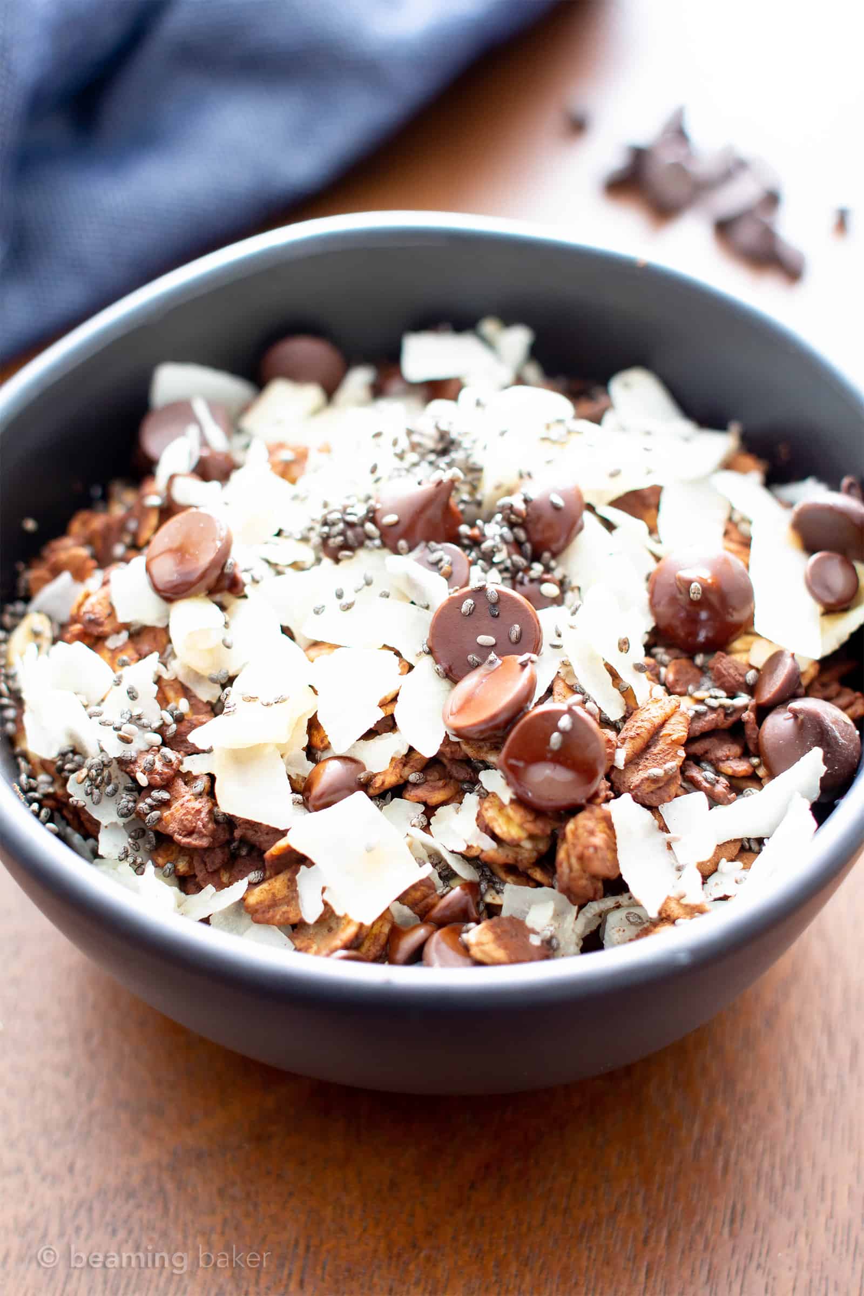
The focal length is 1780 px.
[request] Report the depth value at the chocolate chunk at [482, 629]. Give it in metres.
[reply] 0.220
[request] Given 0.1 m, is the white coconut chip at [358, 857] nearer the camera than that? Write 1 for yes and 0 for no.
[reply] 0
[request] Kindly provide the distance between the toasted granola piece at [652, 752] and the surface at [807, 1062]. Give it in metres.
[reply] 0.048
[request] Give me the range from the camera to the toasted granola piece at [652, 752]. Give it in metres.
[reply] 0.216
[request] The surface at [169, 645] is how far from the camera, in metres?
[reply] 0.234
